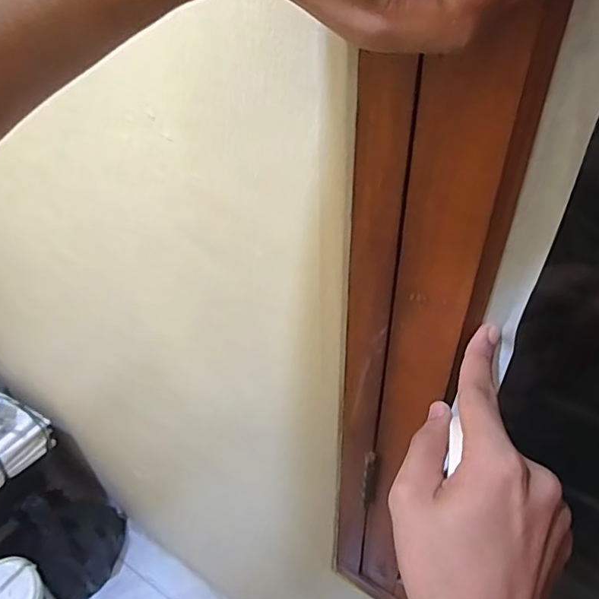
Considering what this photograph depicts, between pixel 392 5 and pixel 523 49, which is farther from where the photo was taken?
pixel 523 49

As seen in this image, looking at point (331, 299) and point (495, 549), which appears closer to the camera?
point (495, 549)

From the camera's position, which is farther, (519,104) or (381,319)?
(381,319)

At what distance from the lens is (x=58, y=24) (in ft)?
0.616

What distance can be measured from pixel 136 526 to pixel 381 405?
1160mm

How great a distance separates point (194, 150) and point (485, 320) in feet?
0.754

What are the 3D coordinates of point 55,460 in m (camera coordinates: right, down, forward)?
(-0.580, 0.384, 1.241)

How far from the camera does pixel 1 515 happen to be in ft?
3.836

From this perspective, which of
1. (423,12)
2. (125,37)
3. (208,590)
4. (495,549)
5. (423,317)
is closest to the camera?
(423,12)

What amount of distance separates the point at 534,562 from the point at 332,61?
0.268m

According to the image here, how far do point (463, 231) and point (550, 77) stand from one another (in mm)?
85

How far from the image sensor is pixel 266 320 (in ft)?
1.436

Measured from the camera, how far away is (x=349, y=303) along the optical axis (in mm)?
362

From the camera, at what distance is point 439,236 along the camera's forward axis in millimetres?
289

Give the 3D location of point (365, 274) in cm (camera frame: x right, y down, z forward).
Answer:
(4.5, -1.7, 33.8)

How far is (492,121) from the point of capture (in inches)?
9.23

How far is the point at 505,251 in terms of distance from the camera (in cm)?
28.3

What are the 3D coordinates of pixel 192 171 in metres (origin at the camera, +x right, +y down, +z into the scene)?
(-0.077, -0.094, 0.379)

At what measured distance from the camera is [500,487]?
0.800 feet

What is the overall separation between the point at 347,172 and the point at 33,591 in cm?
117.5

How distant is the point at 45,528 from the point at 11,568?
97 millimetres

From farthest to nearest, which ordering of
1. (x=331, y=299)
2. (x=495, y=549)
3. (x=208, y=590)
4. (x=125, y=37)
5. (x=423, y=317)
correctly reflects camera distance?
(x=208, y=590)
(x=331, y=299)
(x=423, y=317)
(x=495, y=549)
(x=125, y=37)

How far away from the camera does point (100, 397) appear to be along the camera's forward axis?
95.7 cm
